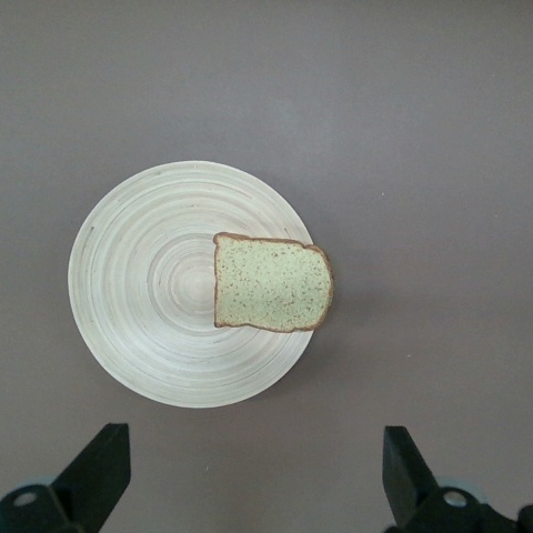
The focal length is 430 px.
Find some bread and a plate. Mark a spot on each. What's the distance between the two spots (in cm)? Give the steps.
Bread: at (273, 282), depth ~ 50.4 cm
Plate: at (140, 274), depth ~ 53.4 cm
Offset across the image ~ 16.7 cm
Depth offset = 53.4 - 50.4 = 3.0 cm
Distance = sqrt(offset across the image**2 + depth offset**2) = sqrt(16.7**2 + 3.0**2) = 17.0 cm
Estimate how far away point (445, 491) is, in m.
0.108
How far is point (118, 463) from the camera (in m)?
0.142
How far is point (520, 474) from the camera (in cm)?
58.8
